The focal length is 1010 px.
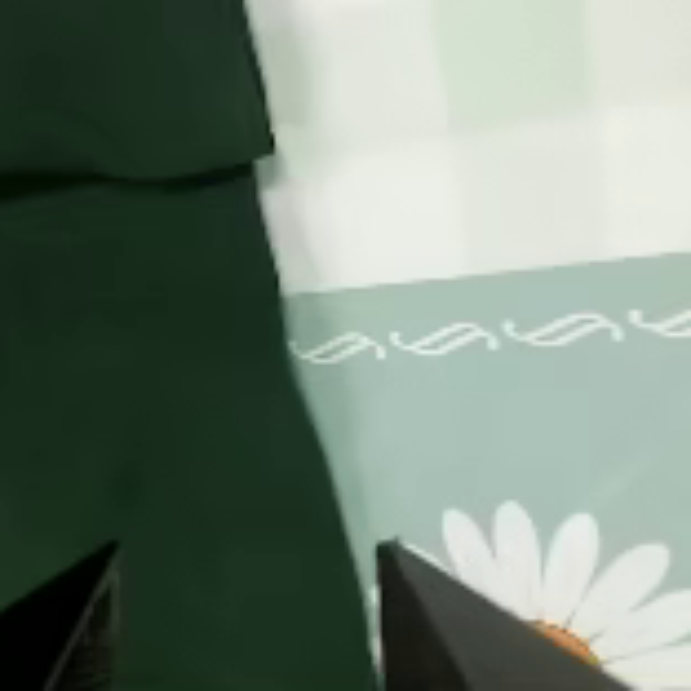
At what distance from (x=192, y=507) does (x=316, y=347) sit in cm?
8.3

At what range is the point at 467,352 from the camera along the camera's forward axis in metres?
0.323

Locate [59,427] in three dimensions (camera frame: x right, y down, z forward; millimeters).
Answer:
(-110, 32, 384)

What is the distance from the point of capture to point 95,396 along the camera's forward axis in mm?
375

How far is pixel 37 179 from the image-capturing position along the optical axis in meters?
0.352

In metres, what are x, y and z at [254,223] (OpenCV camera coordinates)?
(-0.030, -0.040, 0.331)

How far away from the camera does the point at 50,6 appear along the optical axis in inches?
12.93

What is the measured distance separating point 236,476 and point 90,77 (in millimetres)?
147

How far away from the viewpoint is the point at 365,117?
1.015ft

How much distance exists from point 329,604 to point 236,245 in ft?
0.444

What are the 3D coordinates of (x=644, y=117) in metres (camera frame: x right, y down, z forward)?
(0.080, -0.061, 0.285)

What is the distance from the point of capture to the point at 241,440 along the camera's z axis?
1.177ft

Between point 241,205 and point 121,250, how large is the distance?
0.050 meters

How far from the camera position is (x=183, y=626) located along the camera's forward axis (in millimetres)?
394

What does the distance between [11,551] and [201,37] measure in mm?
225

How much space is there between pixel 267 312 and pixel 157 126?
0.234 feet

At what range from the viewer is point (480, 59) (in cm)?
29.3

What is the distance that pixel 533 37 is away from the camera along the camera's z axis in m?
0.287
